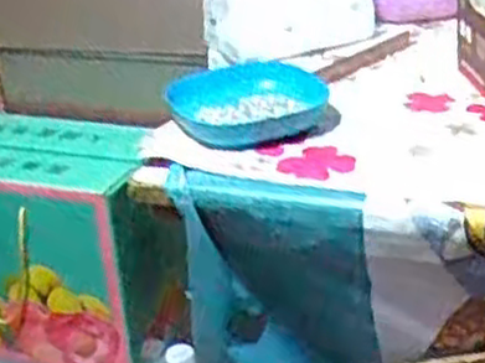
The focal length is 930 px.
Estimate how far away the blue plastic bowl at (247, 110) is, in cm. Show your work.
Edge pixels: (171, 118), (328, 87)
Real span ≈ 14.7 cm
Apparent span = √((328 − 171)² + (118 − 87)²) = 160 px
Depth = focal length × real span ÷ apparent span = 930 × 14.7 ÷ 160 = 85.4 cm
